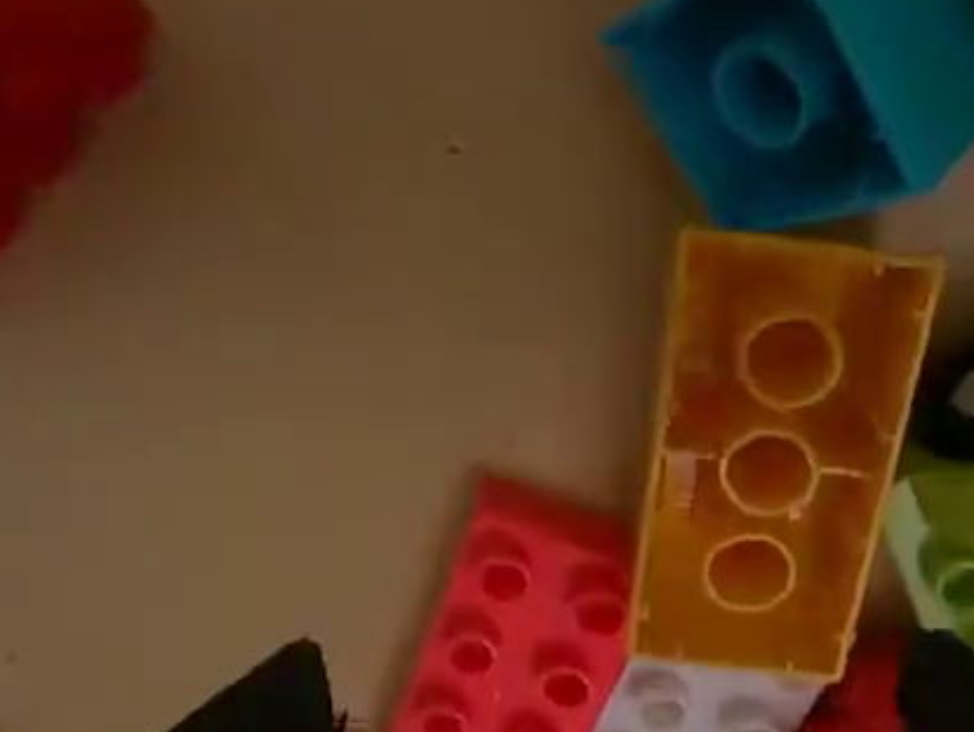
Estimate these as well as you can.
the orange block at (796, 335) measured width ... 1.2 inches.
